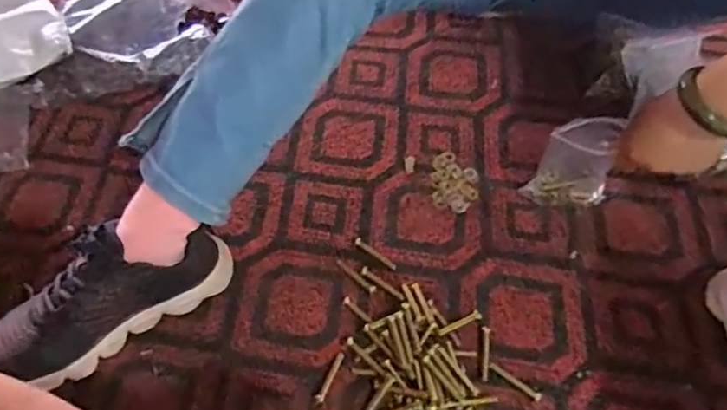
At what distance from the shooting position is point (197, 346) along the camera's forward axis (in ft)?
1.93

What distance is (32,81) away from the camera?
71.9cm

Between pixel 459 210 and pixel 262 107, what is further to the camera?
pixel 459 210

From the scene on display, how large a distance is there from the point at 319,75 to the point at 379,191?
186 millimetres

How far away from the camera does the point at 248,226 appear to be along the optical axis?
0.66m

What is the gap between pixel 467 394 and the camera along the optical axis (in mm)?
566

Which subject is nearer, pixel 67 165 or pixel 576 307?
pixel 576 307

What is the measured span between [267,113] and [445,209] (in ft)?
0.81

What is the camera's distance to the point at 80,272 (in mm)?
507

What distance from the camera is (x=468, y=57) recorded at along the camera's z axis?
811mm

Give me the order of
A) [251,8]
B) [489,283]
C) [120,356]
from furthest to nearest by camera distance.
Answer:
[489,283]
[120,356]
[251,8]

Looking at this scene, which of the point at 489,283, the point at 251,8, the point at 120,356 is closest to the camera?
the point at 251,8

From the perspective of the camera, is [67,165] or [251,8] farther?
[67,165]

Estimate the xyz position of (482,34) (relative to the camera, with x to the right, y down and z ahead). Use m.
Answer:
(0.168, -0.246, 0.835)

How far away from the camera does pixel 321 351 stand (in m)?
0.59

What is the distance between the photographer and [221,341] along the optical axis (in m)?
0.59

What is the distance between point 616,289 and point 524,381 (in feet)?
0.49

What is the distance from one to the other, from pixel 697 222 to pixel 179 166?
0.57m

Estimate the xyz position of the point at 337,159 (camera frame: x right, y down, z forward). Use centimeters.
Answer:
(-3.4, -5.8, 71.6)

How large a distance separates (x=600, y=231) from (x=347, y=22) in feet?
1.21

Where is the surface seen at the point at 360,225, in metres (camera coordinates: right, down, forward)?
(-0.006, 0.024, 0.666)

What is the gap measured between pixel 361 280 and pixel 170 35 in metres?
0.42

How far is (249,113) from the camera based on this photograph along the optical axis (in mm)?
542
